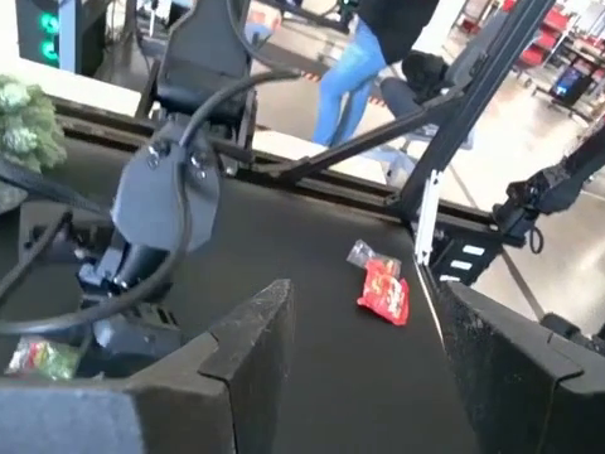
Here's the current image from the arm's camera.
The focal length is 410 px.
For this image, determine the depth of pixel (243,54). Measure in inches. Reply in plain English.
Seen from the camera, pixel (243,54) lies at a depth of 12.8 in.
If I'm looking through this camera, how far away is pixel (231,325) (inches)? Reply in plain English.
From the lens, pixel (231,325) is about 3.0 in away.
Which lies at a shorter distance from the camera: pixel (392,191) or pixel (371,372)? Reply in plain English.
Between pixel (392,191) and pixel (371,372), the lens is nearest to pixel (371,372).
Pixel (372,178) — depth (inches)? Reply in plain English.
From where the picture was taken, pixel (372,178) is about 30.9 in away.
